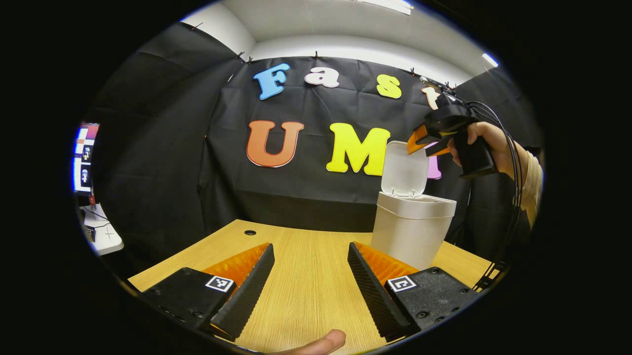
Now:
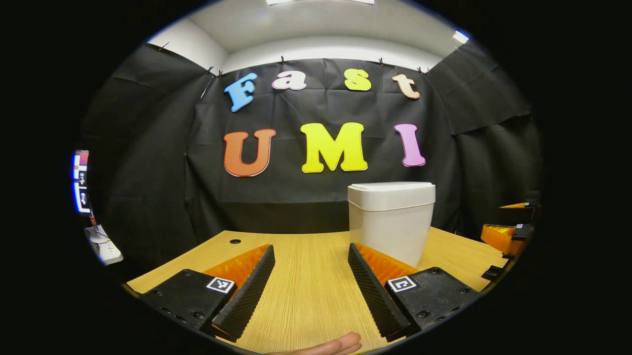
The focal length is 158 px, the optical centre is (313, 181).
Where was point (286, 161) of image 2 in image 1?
[311, 157]
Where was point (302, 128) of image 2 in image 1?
[331, 126]
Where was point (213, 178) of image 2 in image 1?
[233, 164]
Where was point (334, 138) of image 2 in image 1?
[361, 141]
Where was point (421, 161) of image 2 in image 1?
[438, 175]
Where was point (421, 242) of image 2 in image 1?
[434, 252]
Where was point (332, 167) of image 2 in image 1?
[355, 169]
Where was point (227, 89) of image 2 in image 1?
[256, 77]
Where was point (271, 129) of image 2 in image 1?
[300, 123]
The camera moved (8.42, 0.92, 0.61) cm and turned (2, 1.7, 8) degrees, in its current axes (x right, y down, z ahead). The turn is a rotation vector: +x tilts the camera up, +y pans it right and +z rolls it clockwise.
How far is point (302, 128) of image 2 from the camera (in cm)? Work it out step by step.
Match in image 1: (331, 126)
Lens distortion: too large to triangulate
Depth by eye: about 76.0 cm
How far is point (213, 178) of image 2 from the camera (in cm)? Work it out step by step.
Match in image 1: (233, 164)
Lens distortion: too large to triangulate
Depth by eye: about 68.4 cm
